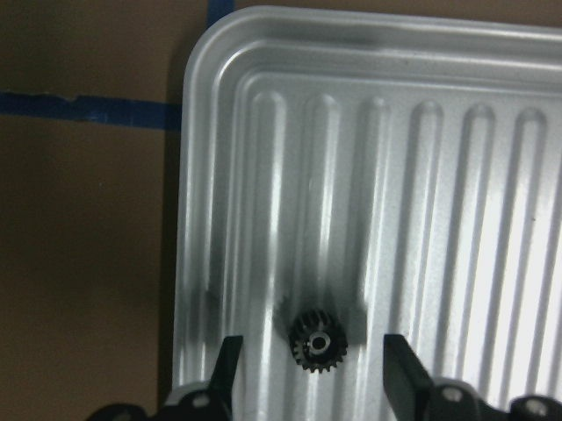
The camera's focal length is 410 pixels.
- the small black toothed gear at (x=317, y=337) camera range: 158 mm.
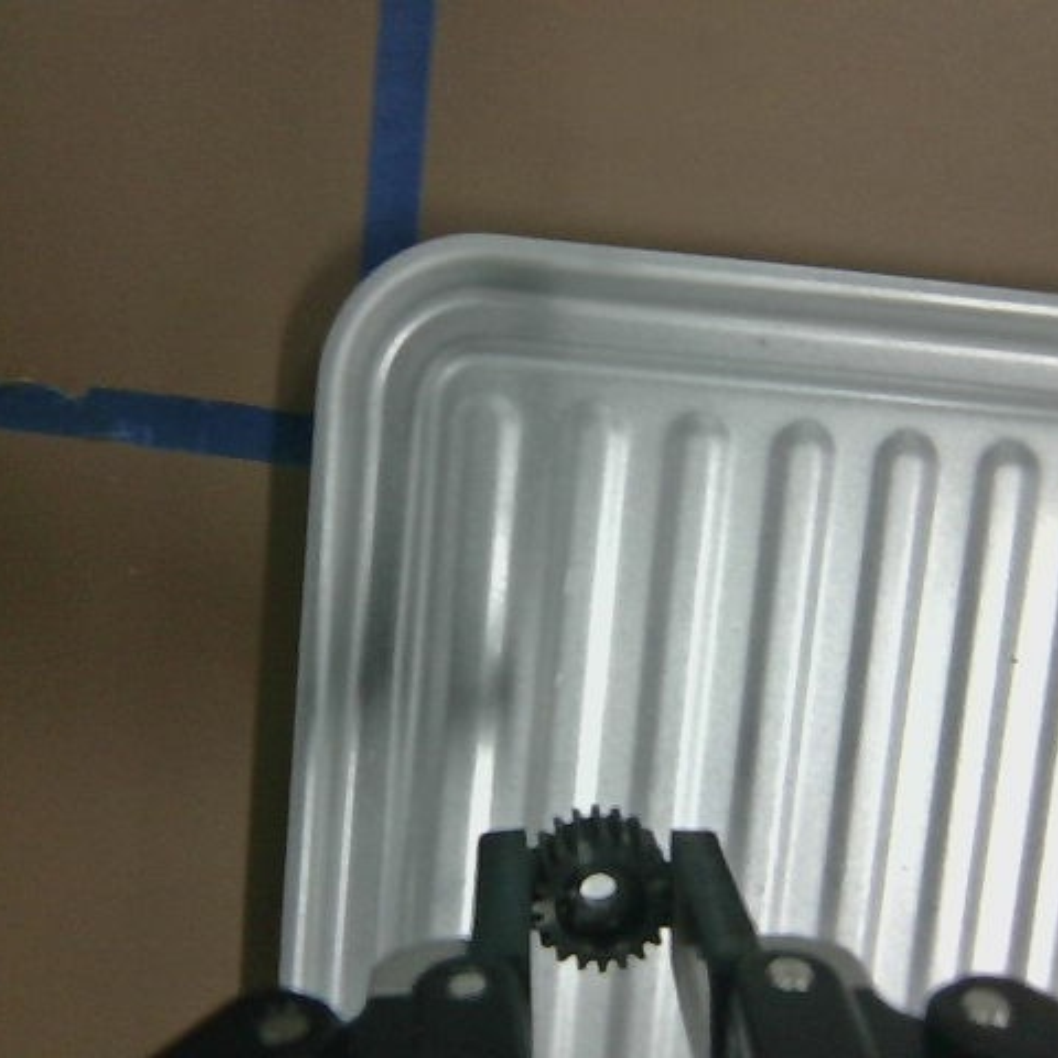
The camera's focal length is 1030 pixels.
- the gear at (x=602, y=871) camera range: 147 mm.
